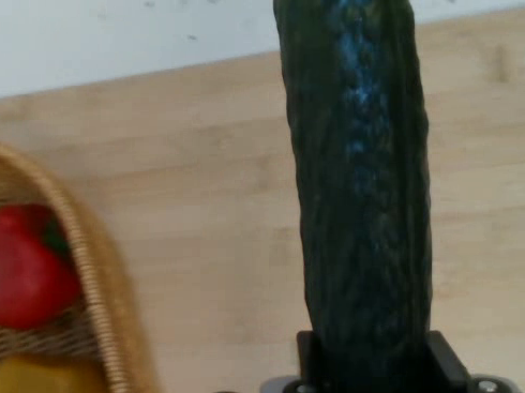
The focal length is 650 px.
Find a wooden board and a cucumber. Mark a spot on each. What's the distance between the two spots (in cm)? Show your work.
Wooden board: pixel (179, 155), depth ≈ 44.9 cm
Cucumber: pixel (357, 120), depth ≈ 14.5 cm
Offset across the image ≈ 8.4 cm
Depth offset = 44.9 − 14.5 = 30.4 cm
Distance = √(offset across the image² + depth offset²) = √(8.4² + 30.4²) = 31.5 cm
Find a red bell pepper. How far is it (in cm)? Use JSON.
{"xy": [19, 281], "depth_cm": 37.9}
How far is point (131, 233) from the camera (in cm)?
45.1
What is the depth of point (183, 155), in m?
0.448
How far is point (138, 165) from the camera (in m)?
0.459
